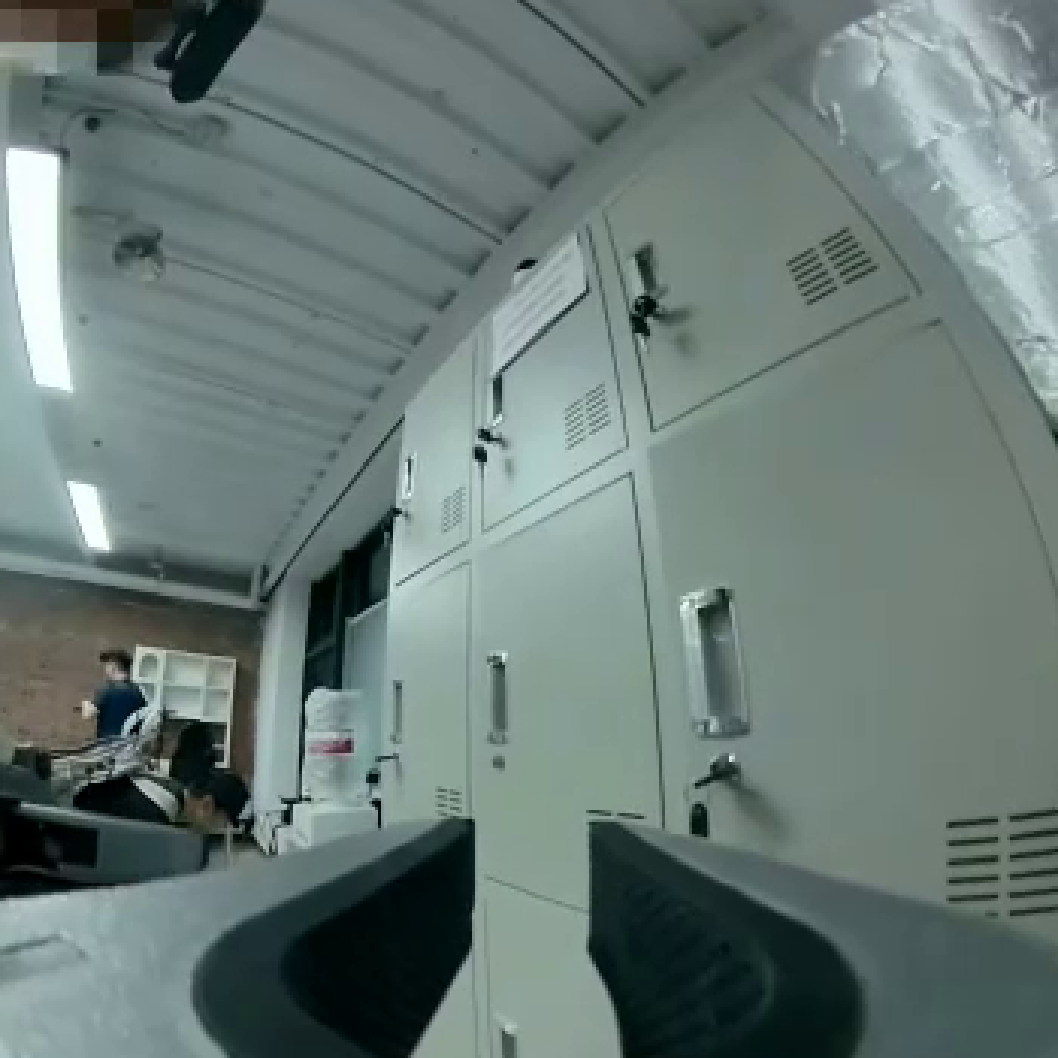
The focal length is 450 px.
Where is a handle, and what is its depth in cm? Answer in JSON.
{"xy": [711, 663], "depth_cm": 34.3}
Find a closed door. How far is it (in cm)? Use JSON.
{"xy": [856, 515], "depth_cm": 27.1}
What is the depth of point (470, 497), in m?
0.691
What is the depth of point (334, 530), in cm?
339.0
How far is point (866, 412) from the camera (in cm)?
27.1
